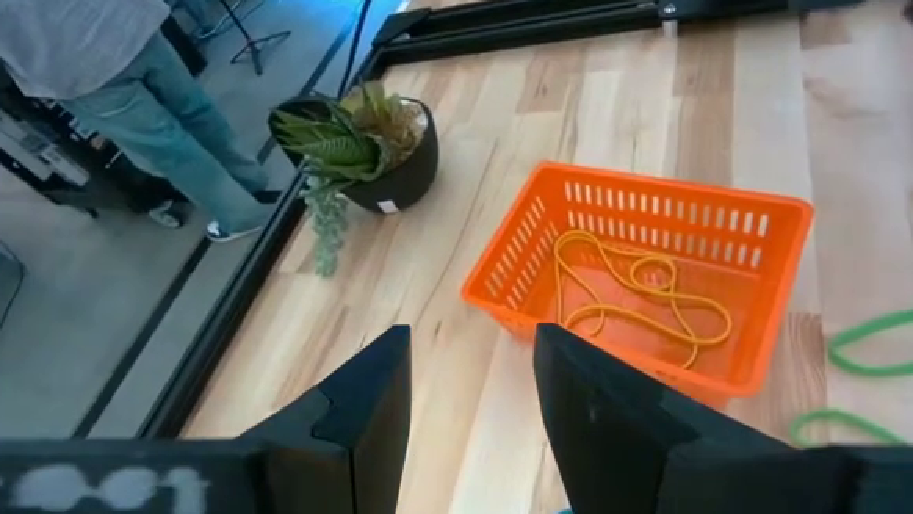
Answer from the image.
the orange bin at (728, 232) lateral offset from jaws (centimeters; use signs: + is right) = 15.9
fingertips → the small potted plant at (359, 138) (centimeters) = 29.3
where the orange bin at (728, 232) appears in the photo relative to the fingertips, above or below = above
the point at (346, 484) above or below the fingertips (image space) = below
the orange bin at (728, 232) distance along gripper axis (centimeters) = 17.9
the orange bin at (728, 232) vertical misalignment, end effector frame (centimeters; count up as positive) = -2.9
